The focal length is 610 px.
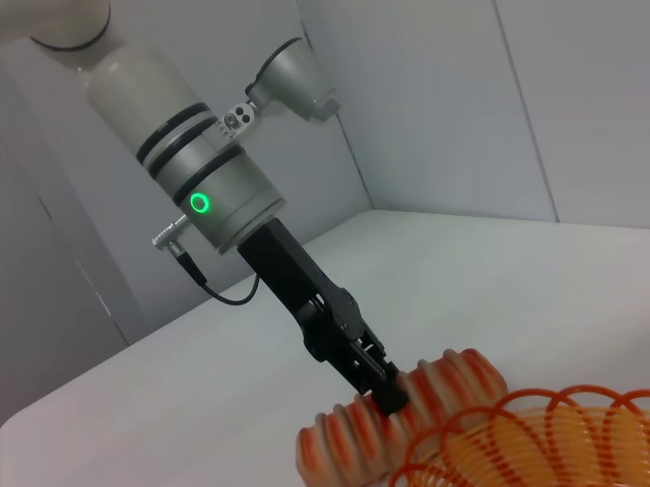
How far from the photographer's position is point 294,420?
51.2 centimetres

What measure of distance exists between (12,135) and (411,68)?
1.851ft

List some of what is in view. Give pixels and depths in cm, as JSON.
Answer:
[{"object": "bread", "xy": [447, 379], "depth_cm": 40.7}]

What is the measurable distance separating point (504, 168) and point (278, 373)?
34.0 centimetres

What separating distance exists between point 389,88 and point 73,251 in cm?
53.2

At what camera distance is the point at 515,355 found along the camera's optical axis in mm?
465

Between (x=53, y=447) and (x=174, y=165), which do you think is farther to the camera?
(x=53, y=447)

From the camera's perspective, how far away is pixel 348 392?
0.517 meters

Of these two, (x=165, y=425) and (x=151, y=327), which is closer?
(x=165, y=425)

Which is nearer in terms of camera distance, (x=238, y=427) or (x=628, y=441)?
(x=628, y=441)

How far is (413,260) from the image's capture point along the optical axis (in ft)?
2.394

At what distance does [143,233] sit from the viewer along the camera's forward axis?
91.1 cm

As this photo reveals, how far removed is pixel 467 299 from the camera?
581 millimetres

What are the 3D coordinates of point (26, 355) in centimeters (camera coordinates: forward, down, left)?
(94.2, 16.8, 46.2)

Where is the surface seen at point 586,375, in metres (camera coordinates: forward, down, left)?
(0.412, 0.087, -0.169)

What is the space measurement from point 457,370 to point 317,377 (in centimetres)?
18.2

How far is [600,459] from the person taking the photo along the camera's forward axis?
0.318 metres

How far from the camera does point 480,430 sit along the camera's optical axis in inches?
14.04
